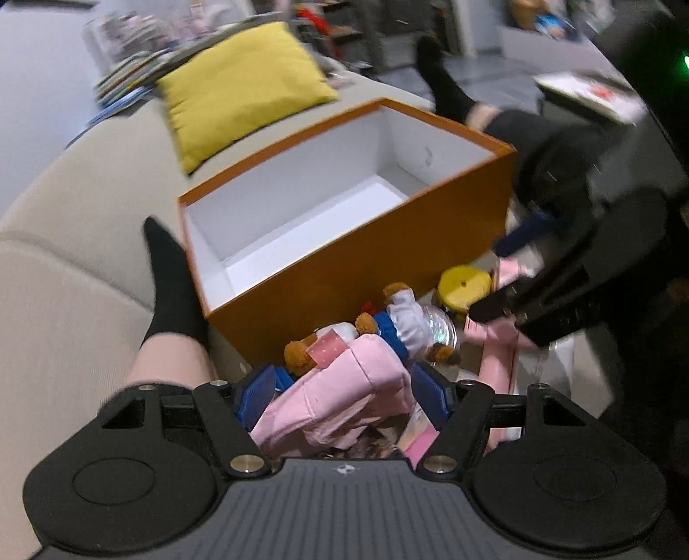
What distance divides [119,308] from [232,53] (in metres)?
0.811

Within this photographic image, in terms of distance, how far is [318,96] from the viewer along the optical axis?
2.407ft

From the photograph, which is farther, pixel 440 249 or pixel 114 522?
pixel 440 249

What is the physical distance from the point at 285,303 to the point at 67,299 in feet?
0.961

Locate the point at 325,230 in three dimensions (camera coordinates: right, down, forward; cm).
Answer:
(-2.3, -6.1, 39.8)

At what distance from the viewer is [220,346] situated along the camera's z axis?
0.355 m

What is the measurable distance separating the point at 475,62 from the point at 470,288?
2616 millimetres

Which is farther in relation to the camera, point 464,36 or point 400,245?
point 464,36

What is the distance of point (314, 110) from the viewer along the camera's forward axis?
0.745 metres

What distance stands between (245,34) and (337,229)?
0.832 meters

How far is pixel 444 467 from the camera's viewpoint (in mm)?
58

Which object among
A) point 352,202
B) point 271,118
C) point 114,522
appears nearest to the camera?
point 114,522

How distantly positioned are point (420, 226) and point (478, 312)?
95 mm

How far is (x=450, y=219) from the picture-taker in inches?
10.47

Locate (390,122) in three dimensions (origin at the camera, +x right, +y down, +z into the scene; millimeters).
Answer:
(61, -210, 396)

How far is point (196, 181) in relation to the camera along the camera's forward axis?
72.3 cm

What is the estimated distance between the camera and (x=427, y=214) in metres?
0.250

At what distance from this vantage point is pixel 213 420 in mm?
75

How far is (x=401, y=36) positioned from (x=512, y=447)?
12.890 ft

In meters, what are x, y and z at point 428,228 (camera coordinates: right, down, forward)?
(0.069, -0.043, 0.261)

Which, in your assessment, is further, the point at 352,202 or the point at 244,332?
the point at 352,202

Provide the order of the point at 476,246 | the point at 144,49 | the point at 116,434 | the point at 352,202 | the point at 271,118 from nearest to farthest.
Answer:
the point at 116,434
the point at 476,246
the point at 352,202
the point at 271,118
the point at 144,49

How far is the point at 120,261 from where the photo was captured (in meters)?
0.399
